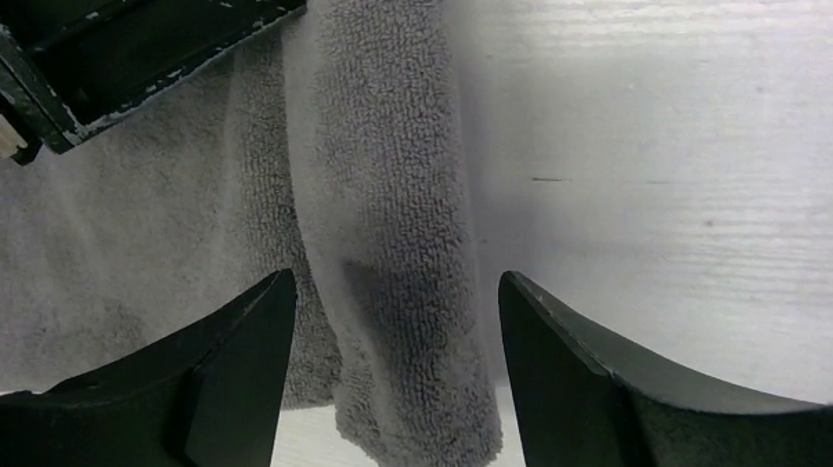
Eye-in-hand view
am i left of the grey towel at (305, 155)
Yes or no?
No
By how much should the gripper move forward to bring its tips level with the grey towel at (305, 155), in m? Roughly is fine.
0.04 m
